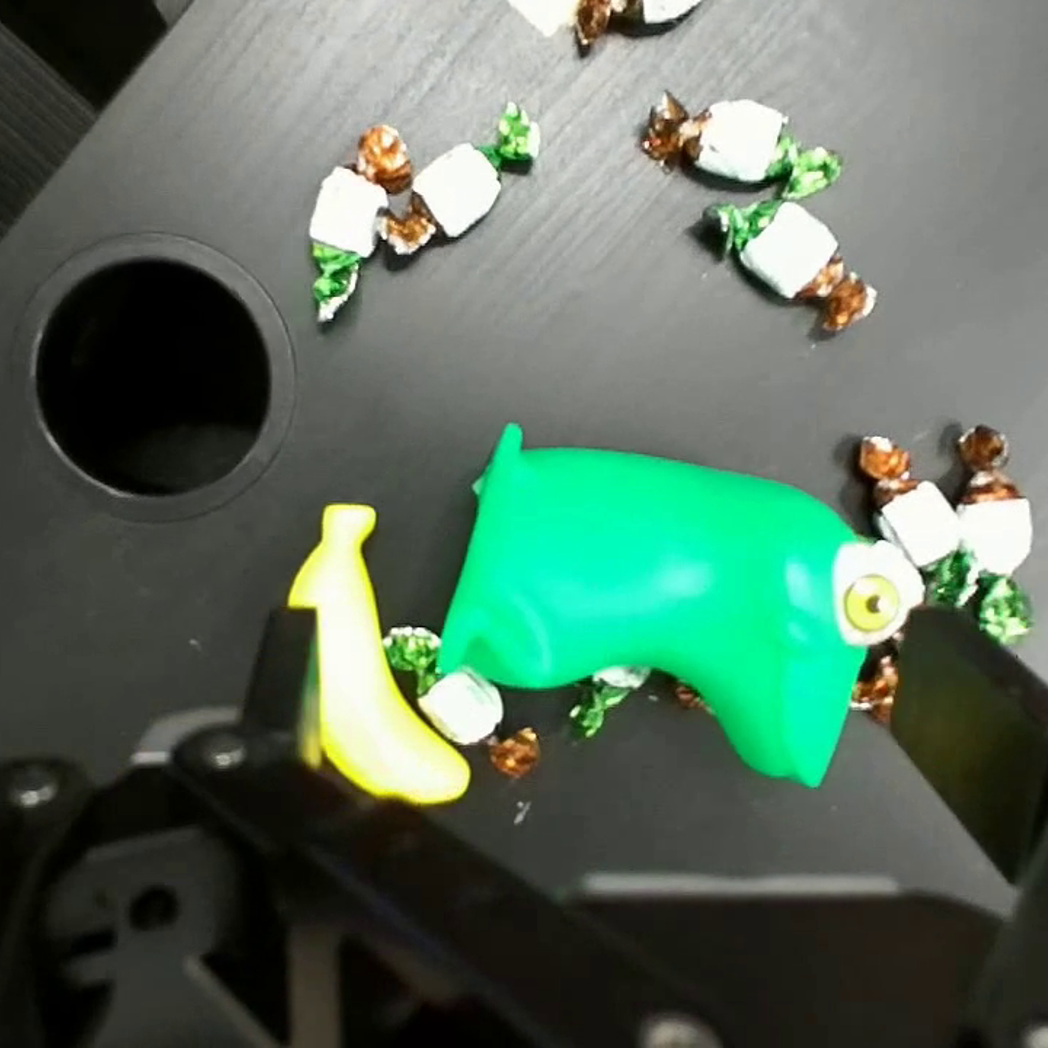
Between the claim that the yellow banana is further left than the candy seen at [782, 242] and the claim that the candy seen at [782, 242] is further left than the yellow banana, which is mistaken, the first claim or the second claim? The second claim.
Using screen coordinates where y increases downward, is the dy needed to move a cursor from the green toy to the candy seen at [782, 242] negative or positive? Negative.
With pixel x growing to the right, is the x of the yellow banana minus the x of the candy seen at [782, 242] negative or positive? Negative.
If the picture were flipped upside down, would the yellow banana be above the candy seen at [782, 242]? Yes.
